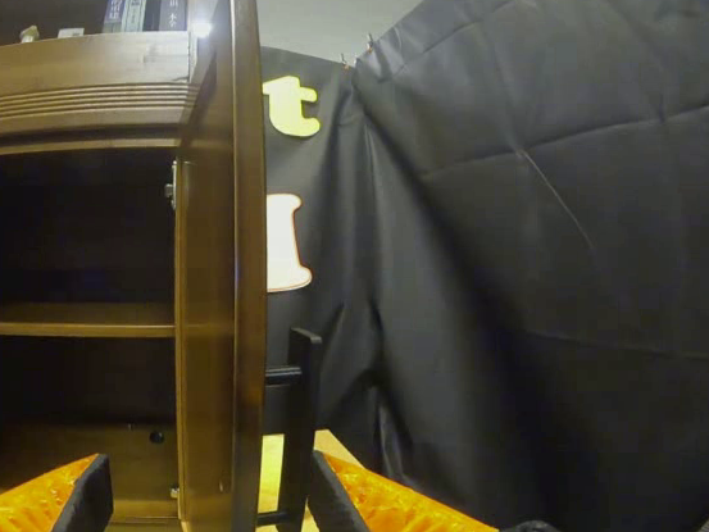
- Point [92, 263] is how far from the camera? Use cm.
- Approx. 62.9 cm.
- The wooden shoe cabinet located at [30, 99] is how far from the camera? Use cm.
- Approx. 31.1 cm.
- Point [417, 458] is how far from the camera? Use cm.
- Approx. 97.8 cm.
